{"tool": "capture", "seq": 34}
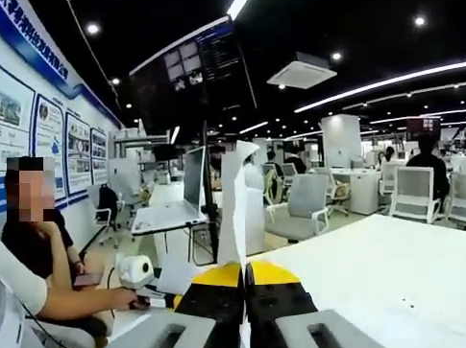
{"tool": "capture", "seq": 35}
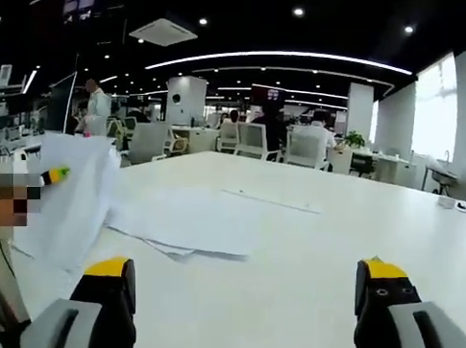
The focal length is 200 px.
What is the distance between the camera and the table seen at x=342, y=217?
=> 1.5 feet.
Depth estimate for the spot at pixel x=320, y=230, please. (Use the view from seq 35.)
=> 1.3 feet.
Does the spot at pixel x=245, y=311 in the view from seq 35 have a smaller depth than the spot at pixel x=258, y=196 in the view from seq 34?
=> Yes.
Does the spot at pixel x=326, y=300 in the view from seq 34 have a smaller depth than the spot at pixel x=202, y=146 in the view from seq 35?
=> Yes.
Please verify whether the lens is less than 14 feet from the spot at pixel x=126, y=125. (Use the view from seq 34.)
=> No.
